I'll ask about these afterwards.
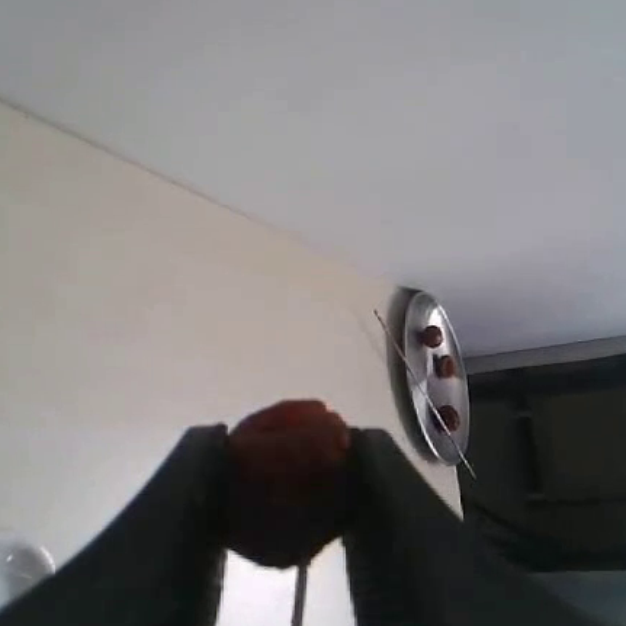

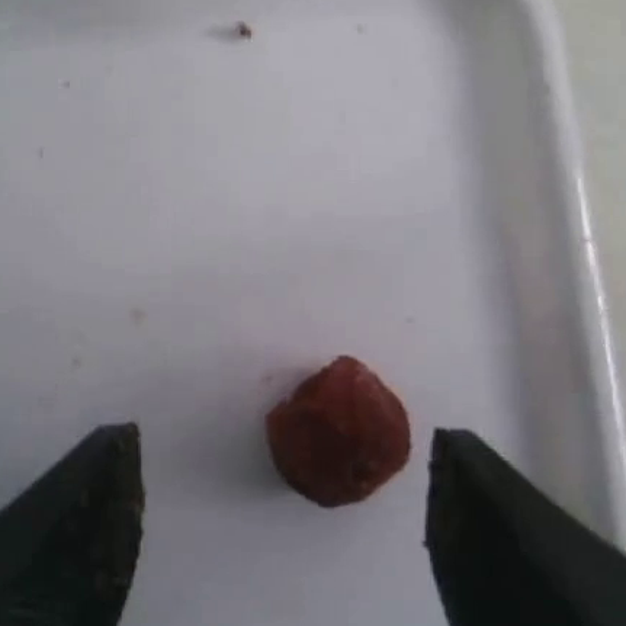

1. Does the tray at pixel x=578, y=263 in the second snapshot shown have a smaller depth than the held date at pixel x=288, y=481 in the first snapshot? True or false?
False.
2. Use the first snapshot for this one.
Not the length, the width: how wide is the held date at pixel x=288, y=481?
17 mm.
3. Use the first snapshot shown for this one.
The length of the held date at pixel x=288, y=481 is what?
25 mm.
